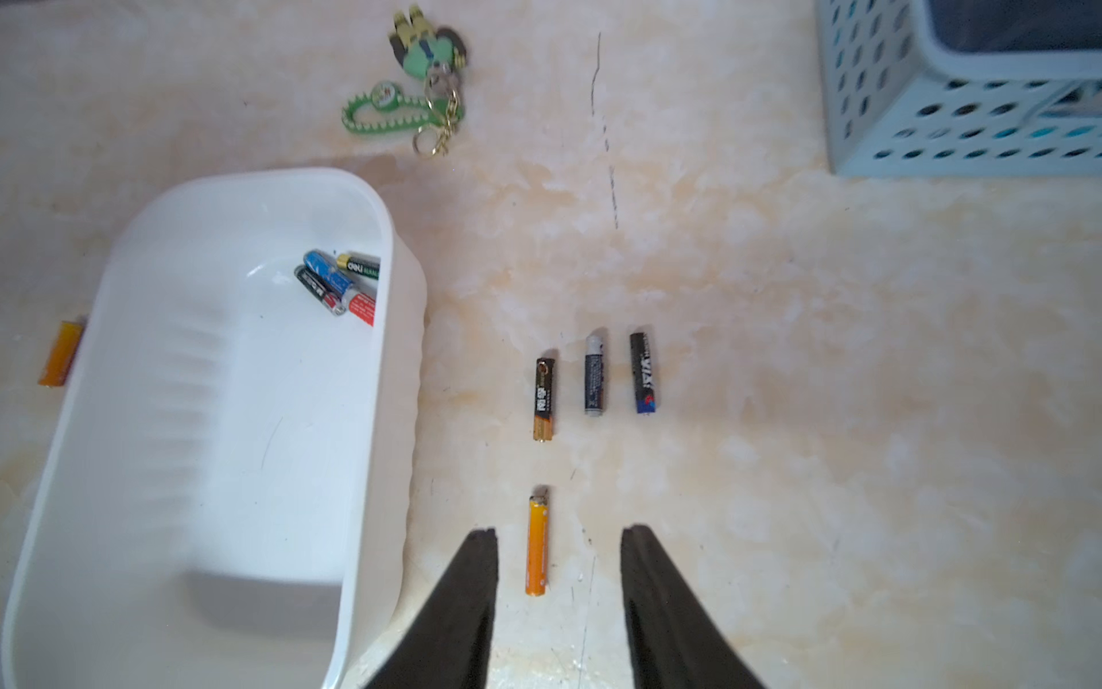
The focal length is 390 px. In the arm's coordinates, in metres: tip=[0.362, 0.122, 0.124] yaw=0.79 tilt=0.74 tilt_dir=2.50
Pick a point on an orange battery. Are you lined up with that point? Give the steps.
Orange battery: at (537, 503)
Going straight down, the gripper lands at: (584, 500)
Error right in the picture ≈ -0.025 m
Error up in the picture ≈ -0.001 m
Picture right, in the arm's axes = (cos(yaw), sin(yaw)) = (cos(0.79), sin(0.79)) = (0.704, 0.710)
Picture up, in the arm's axes = (-sin(yaw), cos(yaw)) = (-0.710, 0.704)
Move = error right × picture right + error up × picture up = -0.025 × (0.704, 0.710) + (-0.001) × (-0.710, 0.704) = (-0.017, -0.018) m
Goal = tip + move = (0.362, 0.122) + (-0.017, -0.018) = (0.345, 0.104) m
Length of the move = √((-0.017)² + (-0.018)²) = 0.025 m
Lined up (within 0.02 m)? 0.025 ≥ 0.02, so no
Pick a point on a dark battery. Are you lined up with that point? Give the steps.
Dark battery: at (640, 350)
Going straight down, the gripper lands at: (584, 500)
Error right in the picture ≈ 0.033 m
Error up in the picture ≈ 0.076 m
Picture right, in the arm's axes = (cos(yaw), sin(yaw)) = (cos(0.79), sin(0.79)) = (0.704, 0.710)
Picture up, in the arm's axes = (-sin(yaw), cos(yaw)) = (-0.710, 0.704)
Move = error right × picture right + error up × picture up = 0.033 × (0.704, 0.710) + 0.076 × (-0.710, 0.704) = (-0.031, 0.077) m
Goal = tip + move = (0.362, 0.122) + (-0.031, 0.077) = (0.331, 0.199) m
Length of the move = √((-0.031)² + 0.077²) = 0.083 m
Lined up (within 0.02 m)? 0.083 ≥ 0.02, so no
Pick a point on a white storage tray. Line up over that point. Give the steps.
White storage tray: at (212, 558)
Going straight down, the gripper lands at: (584, 500)
Error right in the picture ≈ -0.221 m
Error up in the picture ≈ -0.034 m
Picture right, in the arm's axes = (cos(yaw), sin(yaw)) = (cos(0.79), sin(0.79)) = (0.704, 0.710)
Picture up, in the arm's axes = (-sin(yaw), cos(yaw)) = (-0.710, 0.704)
Move = error right × picture right + error up × picture up = -0.221 × (0.704, 0.710) + (-0.034) × (-0.710, 0.704) = (-0.131, -0.181) m
Goal = tip + move = (0.362, 0.122) + (-0.131, -0.181) = (0.231, -0.059) m
Length of the move = √((-0.131)² + (-0.181)²) = 0.223 m
Already lined up (within 0.02 m)? 0.223 ≥ 0.02, so no
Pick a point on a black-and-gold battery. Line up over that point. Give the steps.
Black-and-gold battery: at (545, 364)
Going straight down, the gripper lands at: (584, 500)
Error right in the picture ≈ -0.021 m
Error up in the picture ≈ 0.069 m
Picture right, in the arm's axes = (cos(yaw), sin(yaw)) = (cos(0.79), sin(0.79)) = (0.704, 0.710)
Picture up, in the arm's axes = (-sin(yaw), cos(yaw)) = (-0.710, 0.704)
Move = error right × picture right + error up × picture up = -0.021 × (0.704, 0.710) + 0.069 × (-0.710, 0.704) = (-0.064, 0.034) m
Goal = tip + move = (0.362, 0.122) + (-0.064, 0.034) = (0.298, 0.156) m
Length of the move = √((-0.064)² + 0.034²) = 0.072 m
Already lined up (within 0.02 m)? 0.072 ≥ 0.02, so no
